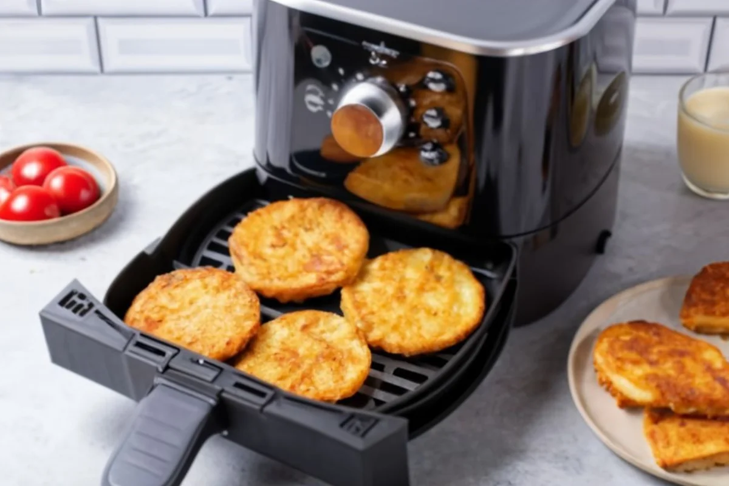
Operator: How much distance separates the camera from point (x=339, y=375) in millimetres? Tell me briefly.
Robot: It's about 906 millimeters away.
Operator: How much distance separates the camera from the hash brown patty located at (x=414, y=302) in millimetres? Tell me briefly.
Robot: It's about 958 millimeters away.
Operator: How much distance separates the camera from the air fryer control panel located at (x=381, y=127) in millimetres? Tell me briefly.
Robot: It's about 933 millimeters away.
Operator: How much distance separates the camera from the red tomato located at (x=71, y=189) in millimetres? Tell me briefly.
Robot: It's about 1094 millimeters away.
Operator: How much distance separates the camera from point (x=466, y=406) in millimetres? Tell me briefly.
Robot: It's about 964 millimeters away.
Operator: How much distance separates the camera from point (x=417, y=404) in millimetres? Tell me briefly.
Robot: It's about 891 millimeters away.
